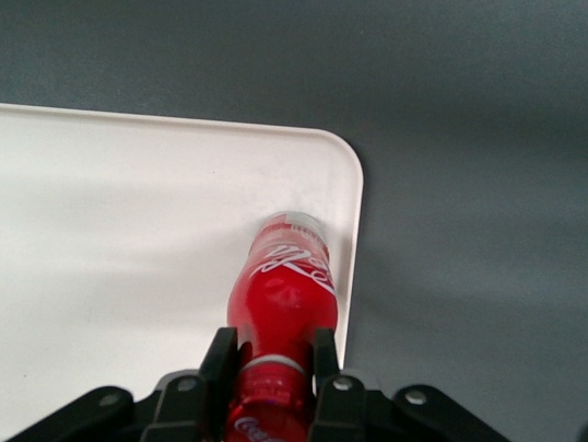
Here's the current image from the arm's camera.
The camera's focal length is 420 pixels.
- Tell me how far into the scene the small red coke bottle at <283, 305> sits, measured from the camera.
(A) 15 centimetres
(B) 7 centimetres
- A
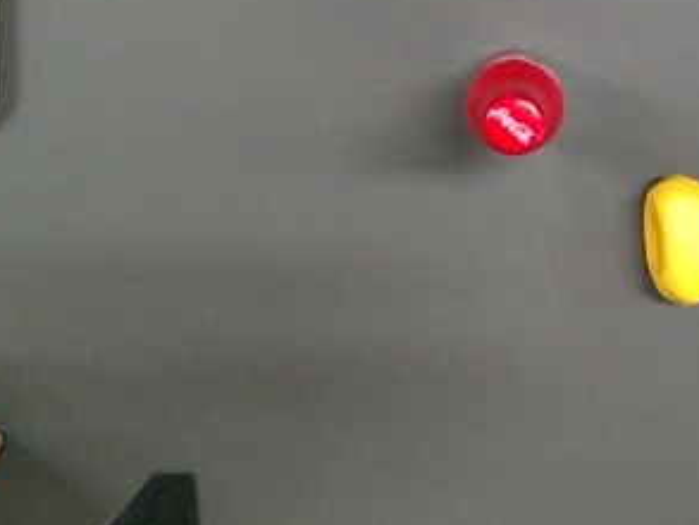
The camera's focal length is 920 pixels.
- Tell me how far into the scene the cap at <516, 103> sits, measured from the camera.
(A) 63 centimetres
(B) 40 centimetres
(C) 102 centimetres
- B
